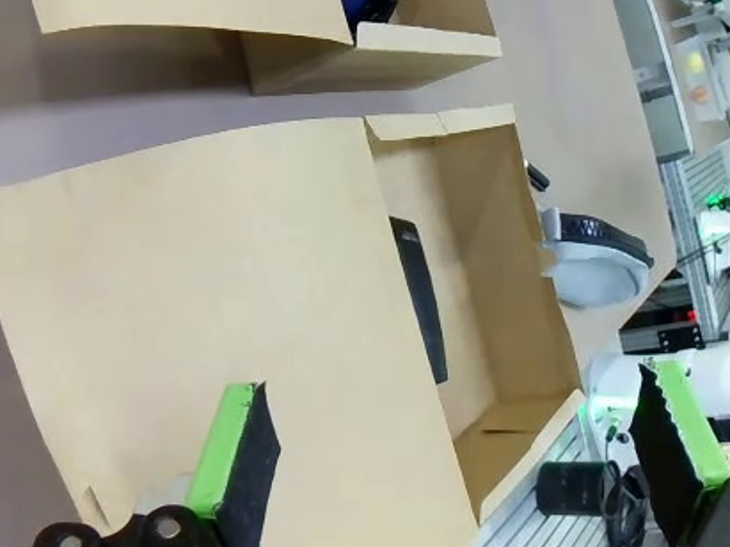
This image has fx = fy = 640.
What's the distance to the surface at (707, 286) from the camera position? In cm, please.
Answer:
180.9cm
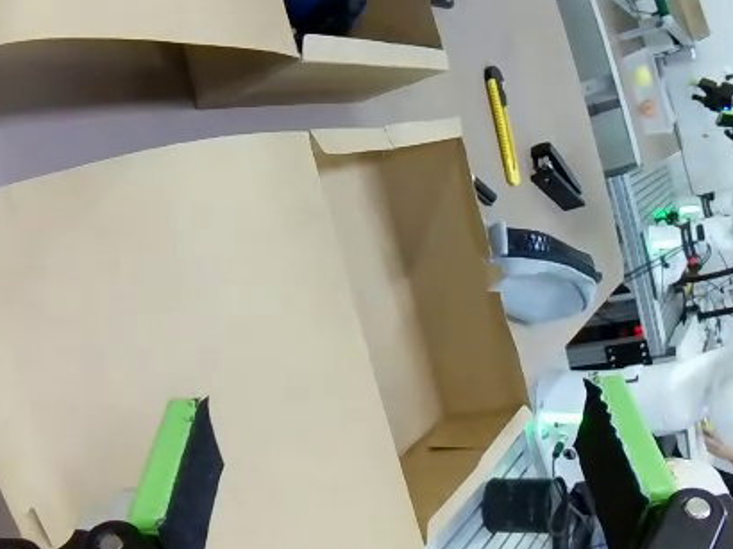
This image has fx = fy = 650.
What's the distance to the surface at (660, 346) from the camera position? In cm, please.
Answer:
192.7cm
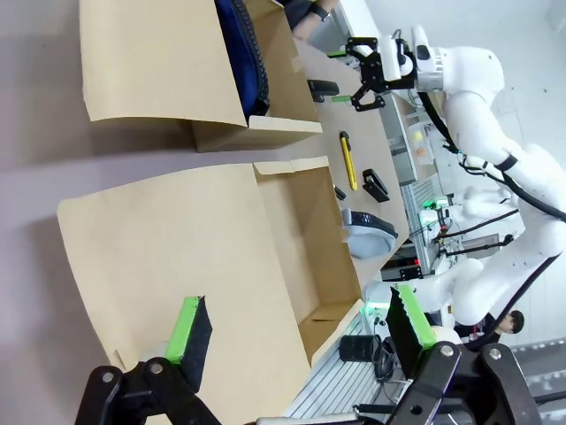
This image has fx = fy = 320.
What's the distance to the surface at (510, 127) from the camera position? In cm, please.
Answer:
251.9cm
